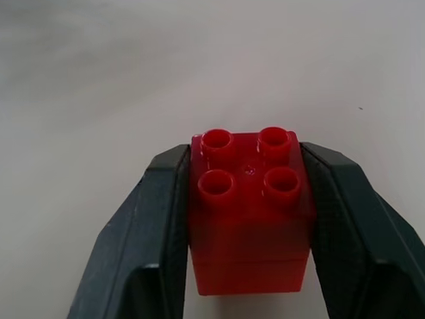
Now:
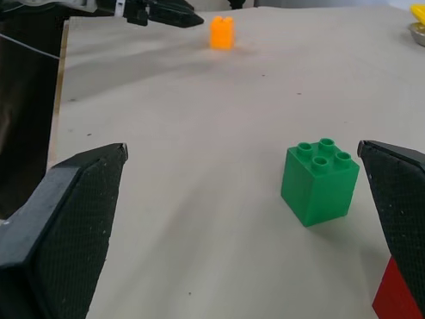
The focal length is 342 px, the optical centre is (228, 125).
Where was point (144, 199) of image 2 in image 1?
[8, 91]
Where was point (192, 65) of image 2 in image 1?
out of view
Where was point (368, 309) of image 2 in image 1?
hidden
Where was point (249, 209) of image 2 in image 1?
[126, 115]
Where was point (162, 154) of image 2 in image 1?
[59, 44]
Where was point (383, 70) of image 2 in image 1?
out of view
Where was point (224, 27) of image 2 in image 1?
out of view
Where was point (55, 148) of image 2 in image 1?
out of view
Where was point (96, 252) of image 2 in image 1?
on the gripper
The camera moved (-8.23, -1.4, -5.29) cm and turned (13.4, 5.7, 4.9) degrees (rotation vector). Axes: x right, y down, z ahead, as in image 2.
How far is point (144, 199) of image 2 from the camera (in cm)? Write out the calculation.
In image 1: (8, 91)
Lens distortion: small
Without the rotation = (8, 91) rotated by (-13.4, -5.7, -4.9) degrees = (-45, 194)
Shift in x = -45 − 144 = -189 px
Pixels from centre = -45 − 228 = -273 px
Depth = (focal length × move right − pixels from centre × move ahead) ÷ shift = (342 × (-8.23) − (-273) × (-5.29)) ÷ (-189) = (-2814.66 − 1444.17) ÷ (-189) = -4258.83 ÷ (-189) = 22.5 cm
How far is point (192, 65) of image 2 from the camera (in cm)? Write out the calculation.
In image 1: out of view, so can't triangulate
Estimated depth ≈ 44.6 cm
